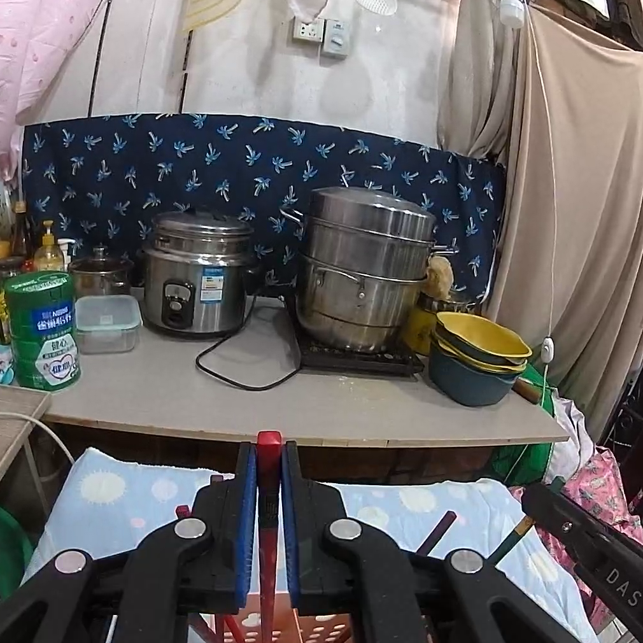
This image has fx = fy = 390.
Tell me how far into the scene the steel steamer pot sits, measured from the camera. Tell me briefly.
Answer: 723 millimeters, roughly.
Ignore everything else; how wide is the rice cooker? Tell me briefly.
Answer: Best guess: 228 millimeters.
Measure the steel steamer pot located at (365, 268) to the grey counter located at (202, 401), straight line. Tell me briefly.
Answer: About 388 millimeters apart.
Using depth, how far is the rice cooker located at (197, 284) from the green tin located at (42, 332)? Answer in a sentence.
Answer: It's about 339 millimeters.
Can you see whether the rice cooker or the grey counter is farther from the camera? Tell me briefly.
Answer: The rice cooker, by depth.
